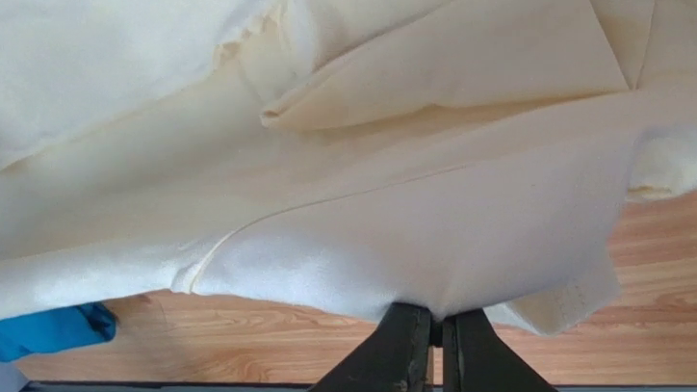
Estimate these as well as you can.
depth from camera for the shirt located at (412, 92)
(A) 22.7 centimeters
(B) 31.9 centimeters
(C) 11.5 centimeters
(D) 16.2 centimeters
B

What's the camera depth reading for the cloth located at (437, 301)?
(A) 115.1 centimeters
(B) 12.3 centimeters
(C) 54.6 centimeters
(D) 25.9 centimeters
B

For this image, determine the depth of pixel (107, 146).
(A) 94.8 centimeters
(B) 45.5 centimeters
B

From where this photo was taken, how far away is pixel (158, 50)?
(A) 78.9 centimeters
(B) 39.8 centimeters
B

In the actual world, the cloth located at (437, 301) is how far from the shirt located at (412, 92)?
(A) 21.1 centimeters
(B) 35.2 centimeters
A

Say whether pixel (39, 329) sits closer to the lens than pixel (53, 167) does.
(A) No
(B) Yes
A

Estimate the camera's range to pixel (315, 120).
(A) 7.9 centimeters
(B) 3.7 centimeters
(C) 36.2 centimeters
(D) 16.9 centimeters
C

